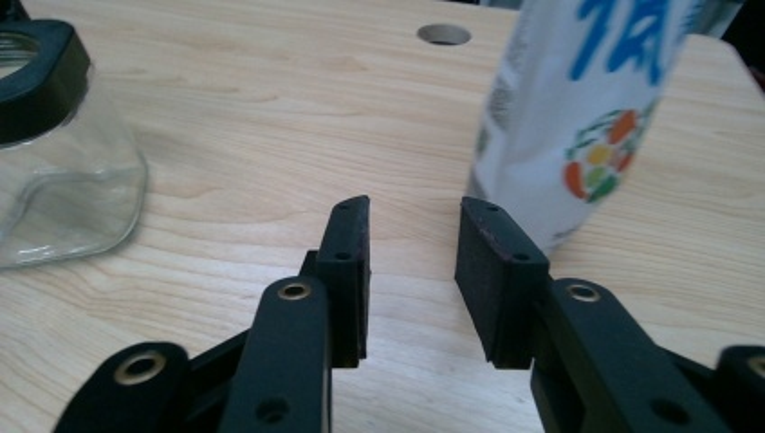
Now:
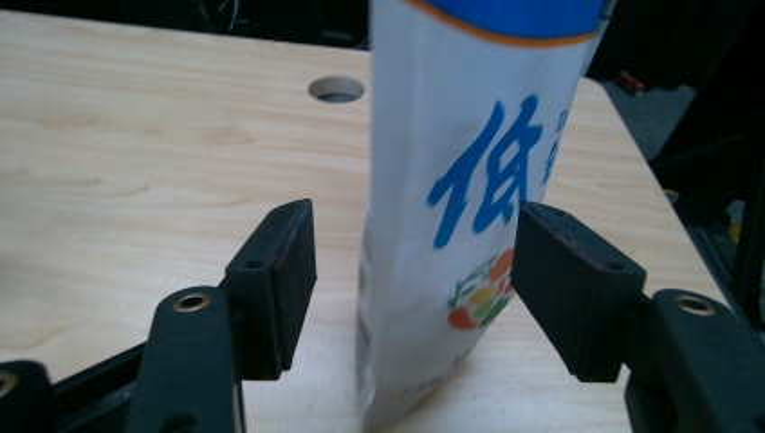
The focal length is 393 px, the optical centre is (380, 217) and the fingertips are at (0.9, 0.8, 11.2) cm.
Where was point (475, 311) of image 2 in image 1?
[588, 175]
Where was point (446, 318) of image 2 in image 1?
[561, 170]
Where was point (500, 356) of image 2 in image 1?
[594, 258]
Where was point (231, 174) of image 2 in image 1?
[347, 93]
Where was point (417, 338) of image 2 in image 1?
[533, 185]
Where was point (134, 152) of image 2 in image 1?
[265, 71]
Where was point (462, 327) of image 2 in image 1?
[573, 191]
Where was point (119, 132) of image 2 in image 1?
[253, 56]
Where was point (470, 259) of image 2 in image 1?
[598, 102]
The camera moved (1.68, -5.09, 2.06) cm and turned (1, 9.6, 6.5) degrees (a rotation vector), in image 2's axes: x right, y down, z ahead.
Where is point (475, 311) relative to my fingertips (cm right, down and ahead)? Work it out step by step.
In image 1: (588, 175)
Lens distortion: small
Without the rotation = (588, 175) rotated by (-1, -9.6, -6.5) degrees = (505, 166)
Disparity in y = 166 - 311 = -145 px
Pixels from centre = 166 - 217 = -51 px
Depth = (focal length * move down - pixels from centre * move ahead) / disparity = (393 * (-5.09) - (-51) * 2.06) / (-145) = (-2000.37 - (-105.06)) / (-145) = -1895.31 / (-145) = 13.1 cm
Right of the camera = (x - centre x) * depth / focal length = (475 - 380) * 13.1 / 393 = 3.2 cm
Down from the camera = (y - centre y) * depth / focal length = (311 - 217) * 13.1 / 393 = 3.1 cm
Offset = (right, down, depth) - fingertips = (3.2, 3.1, 13.1) - (0.9, 0.8, 11.2) = (2.3, 2.3, 1.9) cm
Between the fingers? no
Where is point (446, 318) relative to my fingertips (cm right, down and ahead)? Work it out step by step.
In image 1: (561, 170)
Lens distortion: small
Without the rotation = (561, 170) rotated by (-1, -9.6, -6.5) degrees = (481, 164)
Disparity in y = 164 - 318 = -154 px
Pixels from centre = 164 - 217 = -53 px
Depth = (focal length * move down - pixels from centre * move ahead) / disparity = (393 * (-5.09) - (-53) * 2.06) / (-154) = (-2000.37 - (-109.18)) / (-154) = -1891.19 / (-154) = 12.3 cm
Right of the camera = (x - centre x) * depth / focal length = (446 - 380) * 12.3 / 393 = 2.1 cm
Down from the camera = (y - centre y) * depth / focal length = (318 - 217) * 12.3 / 393 = 3.2 cm
Offset = (right, down, depth) - fingertips = (2.1, 3.2, 12.3) - (0.9, 0.8, 11.2) = (1.2, 2.4, 1.1) cm
Between the fingers? no
